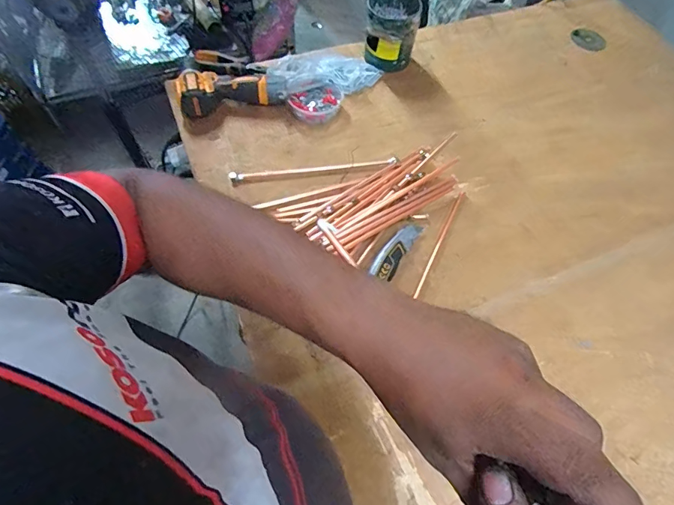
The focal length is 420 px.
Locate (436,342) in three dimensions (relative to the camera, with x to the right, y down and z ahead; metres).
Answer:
(0.055, 0.049, 0.231)

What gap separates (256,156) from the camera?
2.598ft

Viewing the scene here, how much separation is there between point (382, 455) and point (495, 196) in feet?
1.597

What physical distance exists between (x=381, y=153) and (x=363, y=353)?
0.605 meters

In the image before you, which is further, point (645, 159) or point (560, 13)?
point (560, 13)

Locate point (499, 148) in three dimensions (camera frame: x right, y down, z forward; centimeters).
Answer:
(33.0, -21.1, 83.1)

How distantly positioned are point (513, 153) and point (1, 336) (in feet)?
2.762

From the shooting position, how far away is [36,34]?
68.12 inches

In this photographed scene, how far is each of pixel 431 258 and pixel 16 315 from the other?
1.903 ft

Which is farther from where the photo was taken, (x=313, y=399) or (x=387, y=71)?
(x=387, y=71)

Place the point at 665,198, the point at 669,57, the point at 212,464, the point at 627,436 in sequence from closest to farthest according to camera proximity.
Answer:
the point at 212,464 < the point at 627,436 < the point at 665,198 < the point at 669,57

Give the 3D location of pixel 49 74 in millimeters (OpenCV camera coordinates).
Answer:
(-1096, -684, 1635)

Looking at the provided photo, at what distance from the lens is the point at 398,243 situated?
68.4cm

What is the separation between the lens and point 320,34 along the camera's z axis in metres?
2.324

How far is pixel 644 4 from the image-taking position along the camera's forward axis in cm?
100.8

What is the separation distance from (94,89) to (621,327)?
1.940 metres

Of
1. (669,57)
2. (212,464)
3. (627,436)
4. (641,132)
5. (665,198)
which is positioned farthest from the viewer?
(669,57)

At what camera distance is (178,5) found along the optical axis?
1.871m

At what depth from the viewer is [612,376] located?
0.618 m

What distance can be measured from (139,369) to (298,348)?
40.1 centimetres

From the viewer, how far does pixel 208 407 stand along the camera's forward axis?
0.259 meters

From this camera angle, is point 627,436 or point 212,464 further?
point 627,436

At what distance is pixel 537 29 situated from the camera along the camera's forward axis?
1030mm
